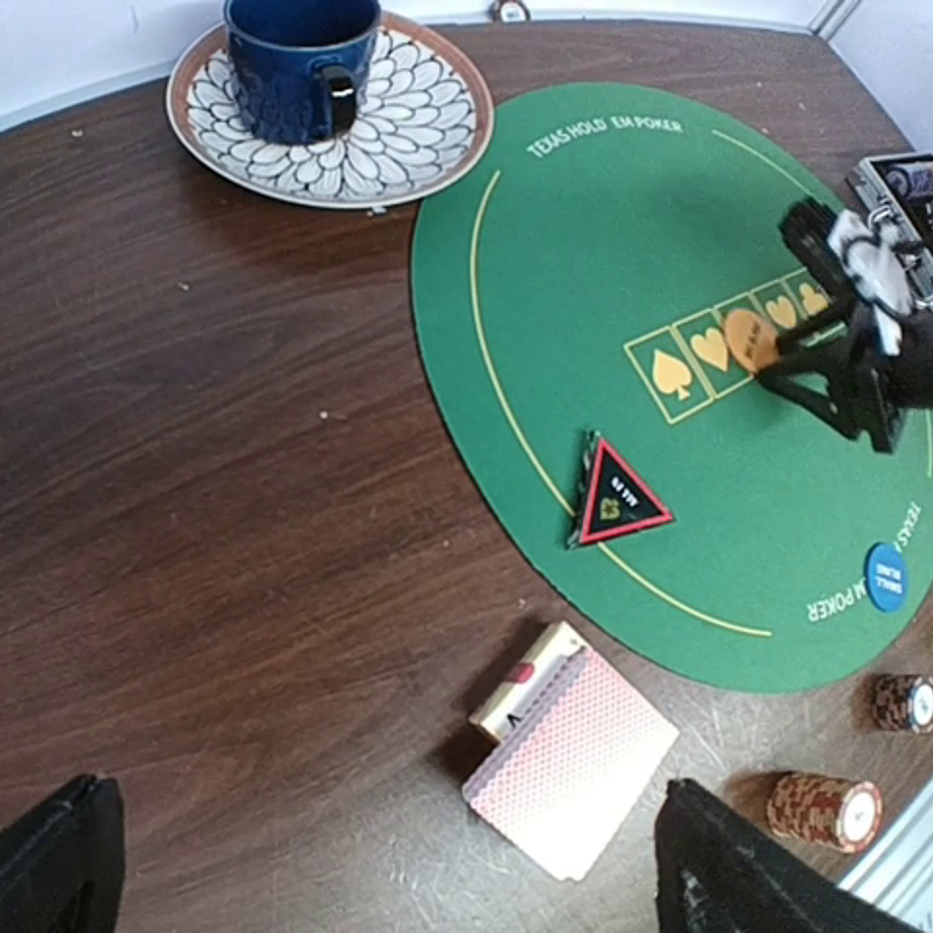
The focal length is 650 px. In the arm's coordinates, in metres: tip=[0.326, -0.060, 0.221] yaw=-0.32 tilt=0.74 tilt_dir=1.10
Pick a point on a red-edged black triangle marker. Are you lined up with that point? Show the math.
Red-edged black triangle marker: pixel (619, 506)
Where the gripper would land if it went straight down: (325, 733)
Error right in the image ~ 0.153 m
Error up in the image ~ 0.114 m
Image right, in the arm's axes = (cos(yaw), sin(yaw)) = (cos(-0.32), sin(-0.32)) = (0.949, -0.315)
Image up, in the arm's axes = (-sin(yaw), cos(yaw)) = (0.315, 0.949)
Move = error right * image right + error up * image up = 0.153 * (0.949, -0.315) + 0.114 * (0.315, 0.949) = (0.181, 0.060) m
New position = tip + move = (0.326, -0.060) + (0.181, 0.060) = (0.507, 0.000) m
Distance to move = sqrt(0.181**2 + 0.060**2) = 0.191 m
Lined up (within 0.02 m)? 0.191 >= 0.02, so no
